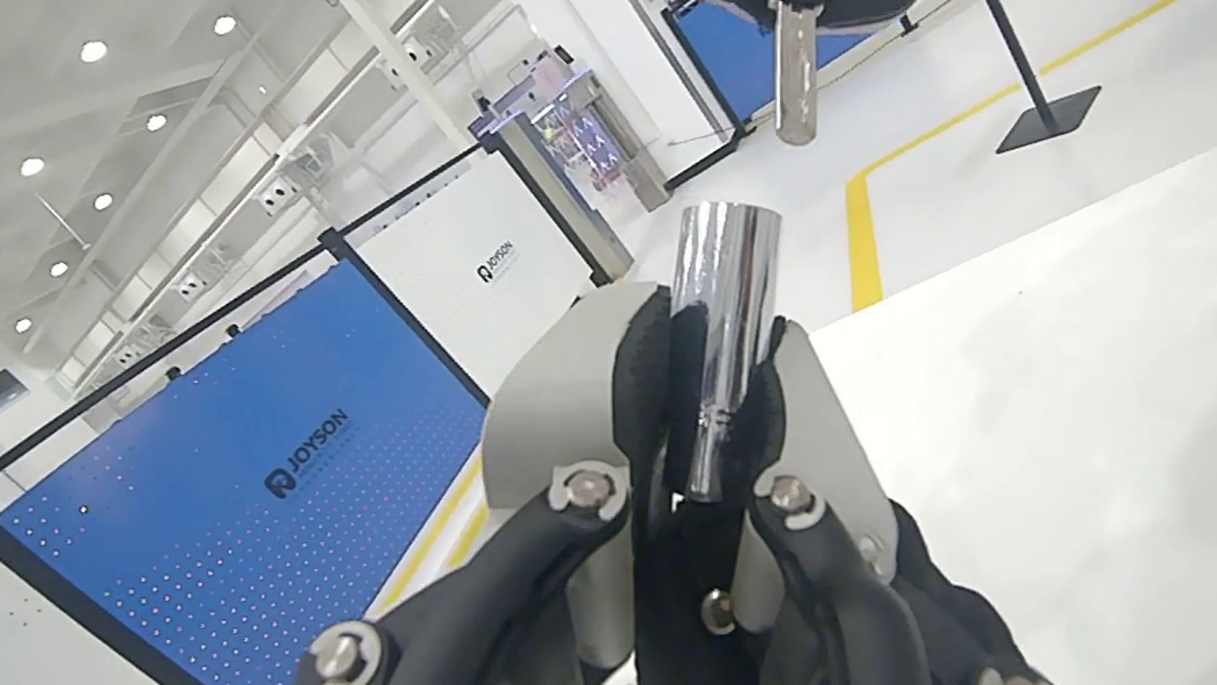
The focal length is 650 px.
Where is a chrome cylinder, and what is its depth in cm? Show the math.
Location: (727, 247)
Edges: (709, 502), (729, 203)
Size in pixels = √((729 − 709)² + (502 − 203)²) = 300 px
Physical size ≈ 5.3 cm
Depth = focal length × physical size / size in pixels = 650 × 5.3 / 300 = 11.5 cm
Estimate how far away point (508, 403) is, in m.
0.104
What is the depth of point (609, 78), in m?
4.956
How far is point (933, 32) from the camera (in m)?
4.248
